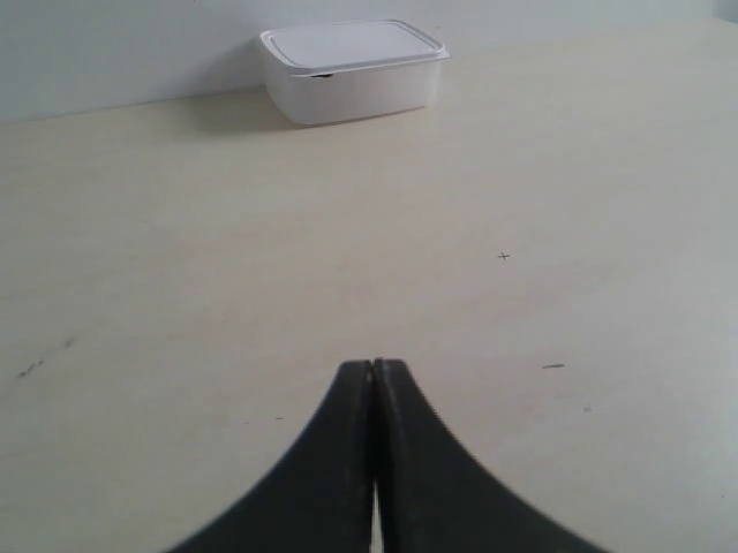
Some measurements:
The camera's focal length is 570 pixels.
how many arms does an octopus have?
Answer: an octopus has eight arms.
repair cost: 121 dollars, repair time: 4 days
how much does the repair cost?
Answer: 121 dollars
Which is at a greater distance from the camera, the surface at column 695, row 96 or the surface at column 272, row 368? Answer in a sentence.
Answer: I'd go with the surface at column 695, row 96.
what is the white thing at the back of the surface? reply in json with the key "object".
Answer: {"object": "container with a lid"}
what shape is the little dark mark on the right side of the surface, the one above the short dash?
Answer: it's shaped like a small plus sign.
Is distance camera to the white container near column 352, row 68 smaller than 0.99 m? (yes/no)
Answer: yes
From the camera's point of view, is the surface at column 344, row 498 more than 0.11 m away? (yes/no)
Answer: no
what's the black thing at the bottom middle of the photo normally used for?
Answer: gripping and picking things up
Depth of the surface at column 547, row 46 from the viewer? [m] Answer in a sentence.
Answer: It's roughly 0.825 m from the lens.
